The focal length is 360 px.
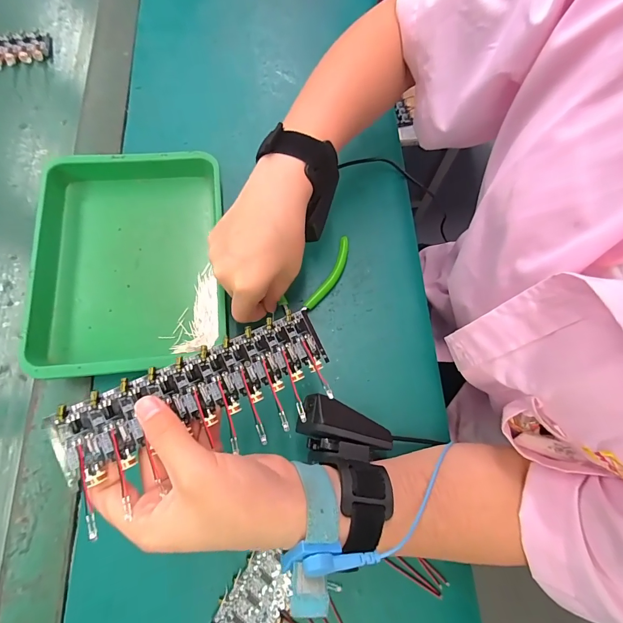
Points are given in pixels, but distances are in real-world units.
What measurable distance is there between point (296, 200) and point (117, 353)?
206 millimetres

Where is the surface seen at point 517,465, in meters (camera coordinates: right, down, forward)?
(0.149, 0.111, 0.259)

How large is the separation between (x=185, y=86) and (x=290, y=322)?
33.6cm

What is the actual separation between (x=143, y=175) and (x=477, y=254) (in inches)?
12.82

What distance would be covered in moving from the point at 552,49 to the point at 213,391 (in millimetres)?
272

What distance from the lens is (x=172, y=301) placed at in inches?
13.11

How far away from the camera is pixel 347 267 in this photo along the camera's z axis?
1.170 ft

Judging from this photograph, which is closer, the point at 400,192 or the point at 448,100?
the point at 448,100

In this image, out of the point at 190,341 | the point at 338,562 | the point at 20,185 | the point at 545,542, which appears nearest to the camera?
the point at 338,562

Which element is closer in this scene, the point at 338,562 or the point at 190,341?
the point at 338,562

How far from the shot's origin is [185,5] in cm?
44.5

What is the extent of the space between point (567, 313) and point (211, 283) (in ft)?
0.903

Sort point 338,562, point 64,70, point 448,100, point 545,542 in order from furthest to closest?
point 64,70 → point 448,100 → point 545,542 → point 338,562

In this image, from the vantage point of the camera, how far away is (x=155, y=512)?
18.6 centimetres

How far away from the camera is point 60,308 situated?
319 millimetres

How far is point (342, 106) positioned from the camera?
29.1cm

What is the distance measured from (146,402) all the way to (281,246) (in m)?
0.137

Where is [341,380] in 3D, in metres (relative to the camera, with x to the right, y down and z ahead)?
(0.027, 0.062, 0.319)

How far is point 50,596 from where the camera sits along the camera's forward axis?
259 mm

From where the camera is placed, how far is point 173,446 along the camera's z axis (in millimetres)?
184

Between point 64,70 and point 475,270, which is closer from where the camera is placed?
point 475,270

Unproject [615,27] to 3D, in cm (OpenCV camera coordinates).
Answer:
(14.2, -13.3, 16.7)

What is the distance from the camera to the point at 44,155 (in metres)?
0.390
